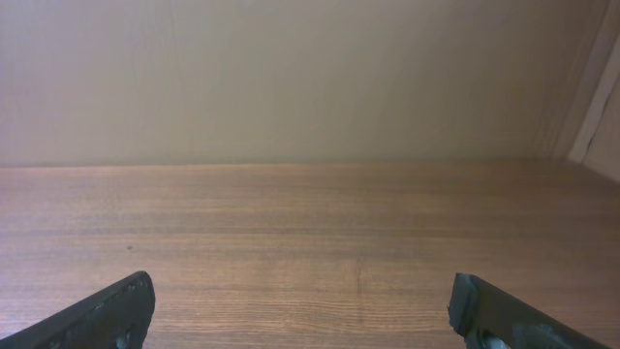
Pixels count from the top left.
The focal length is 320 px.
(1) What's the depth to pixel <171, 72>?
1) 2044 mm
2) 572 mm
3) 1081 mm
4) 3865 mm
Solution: 2
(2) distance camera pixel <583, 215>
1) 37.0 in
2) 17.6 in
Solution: 2
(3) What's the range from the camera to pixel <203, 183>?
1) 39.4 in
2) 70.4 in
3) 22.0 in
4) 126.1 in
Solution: 3
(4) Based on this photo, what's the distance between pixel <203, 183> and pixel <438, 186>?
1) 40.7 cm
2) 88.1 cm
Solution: 1
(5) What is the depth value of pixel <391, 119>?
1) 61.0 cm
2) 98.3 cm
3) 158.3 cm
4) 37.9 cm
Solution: 1
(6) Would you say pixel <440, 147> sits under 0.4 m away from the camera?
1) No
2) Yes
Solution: 1
